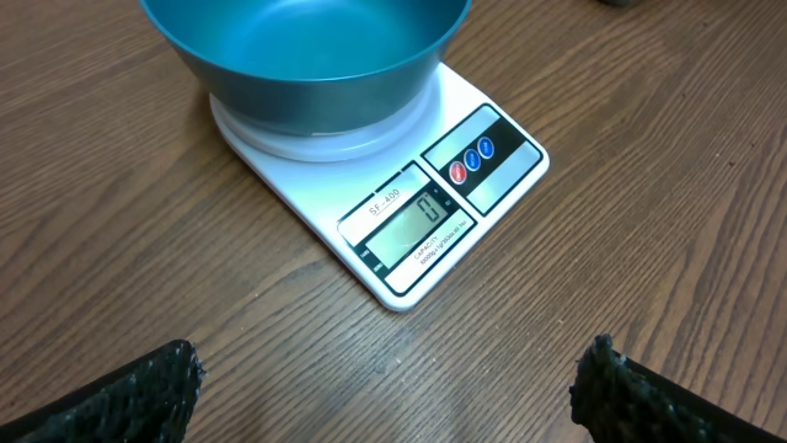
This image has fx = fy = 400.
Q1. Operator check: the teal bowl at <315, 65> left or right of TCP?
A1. Left.

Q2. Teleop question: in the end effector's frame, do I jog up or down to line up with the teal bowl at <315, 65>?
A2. Up.

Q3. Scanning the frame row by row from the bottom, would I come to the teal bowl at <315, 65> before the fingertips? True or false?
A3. False.

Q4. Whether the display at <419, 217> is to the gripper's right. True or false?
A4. True.

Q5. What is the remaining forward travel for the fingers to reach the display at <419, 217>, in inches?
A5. About 5.6 in.

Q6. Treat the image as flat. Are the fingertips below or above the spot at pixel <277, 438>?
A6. Above.

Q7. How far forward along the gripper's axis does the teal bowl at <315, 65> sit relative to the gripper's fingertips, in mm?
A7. About 198 mm.

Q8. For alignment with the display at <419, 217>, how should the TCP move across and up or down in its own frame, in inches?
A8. Right: 0.6 in, down: 1.1 in.

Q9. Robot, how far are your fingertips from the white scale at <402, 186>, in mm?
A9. About 155 mm.

